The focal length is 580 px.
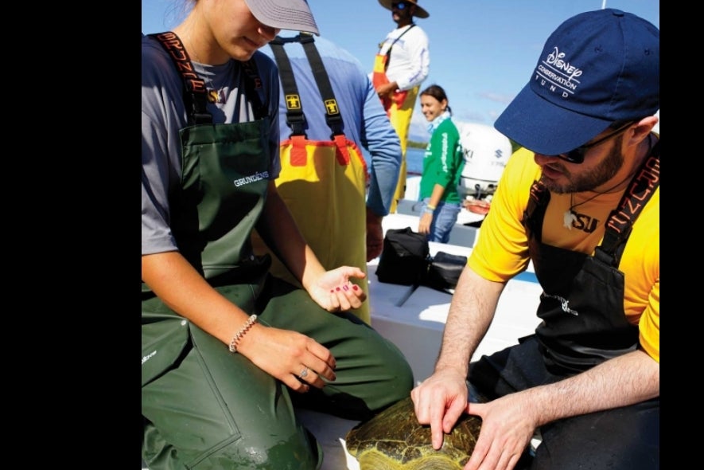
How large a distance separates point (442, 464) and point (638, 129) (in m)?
1.17

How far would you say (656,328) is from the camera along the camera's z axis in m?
1.56

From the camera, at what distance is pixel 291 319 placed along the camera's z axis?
2266 mm

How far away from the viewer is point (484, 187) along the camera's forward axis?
31.4 feet

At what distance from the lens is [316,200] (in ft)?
9.02

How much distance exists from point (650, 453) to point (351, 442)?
0.99 m

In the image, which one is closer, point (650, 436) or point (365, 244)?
point (650, 436)

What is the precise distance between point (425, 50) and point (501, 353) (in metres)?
4.66

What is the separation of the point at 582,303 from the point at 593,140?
57 centimetres

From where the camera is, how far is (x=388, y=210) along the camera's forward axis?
11.5 ft

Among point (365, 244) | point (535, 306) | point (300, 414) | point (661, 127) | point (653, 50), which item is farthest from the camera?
point (535, 306)

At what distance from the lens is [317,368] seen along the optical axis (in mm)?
1794

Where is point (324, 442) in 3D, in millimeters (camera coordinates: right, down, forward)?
(-103, 786, 2194)

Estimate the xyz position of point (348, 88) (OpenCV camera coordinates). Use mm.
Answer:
(-14, -745, 2989)

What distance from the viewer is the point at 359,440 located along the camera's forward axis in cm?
204

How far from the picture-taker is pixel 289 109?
264cm

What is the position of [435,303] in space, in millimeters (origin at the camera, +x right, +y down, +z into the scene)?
(556, 453, 3827)

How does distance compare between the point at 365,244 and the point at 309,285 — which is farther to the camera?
the point at 365,244

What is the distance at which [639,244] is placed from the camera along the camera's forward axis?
1689 millimetres

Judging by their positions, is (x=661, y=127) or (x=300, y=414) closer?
(x=661, y=127)

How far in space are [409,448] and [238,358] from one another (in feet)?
2.02

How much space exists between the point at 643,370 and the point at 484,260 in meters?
0.69

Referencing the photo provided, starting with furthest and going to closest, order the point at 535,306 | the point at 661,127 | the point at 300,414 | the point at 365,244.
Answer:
the point at 535,306
the point at 365,244
the point at 300,414
the point at 661,127
